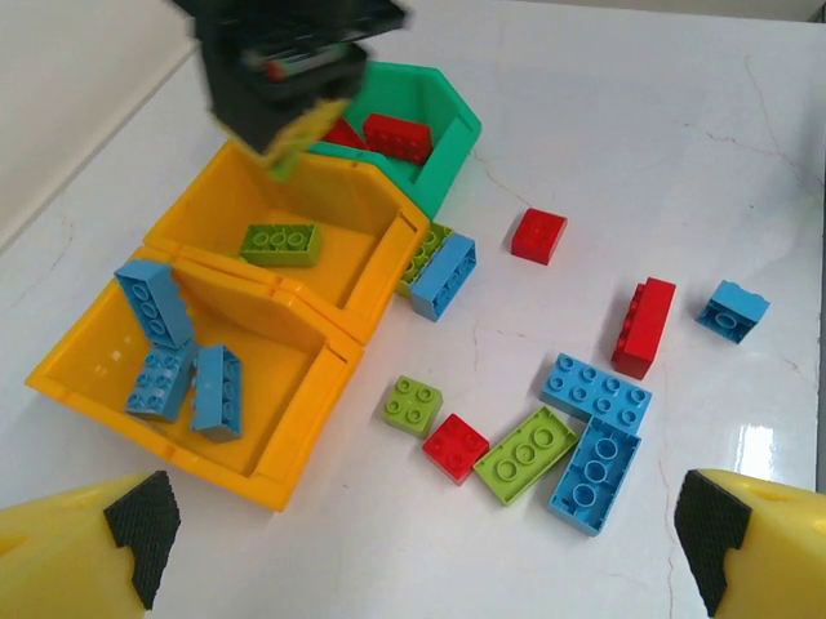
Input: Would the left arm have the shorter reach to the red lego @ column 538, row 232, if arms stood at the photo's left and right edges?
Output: no
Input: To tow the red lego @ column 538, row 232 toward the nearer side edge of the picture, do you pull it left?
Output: no
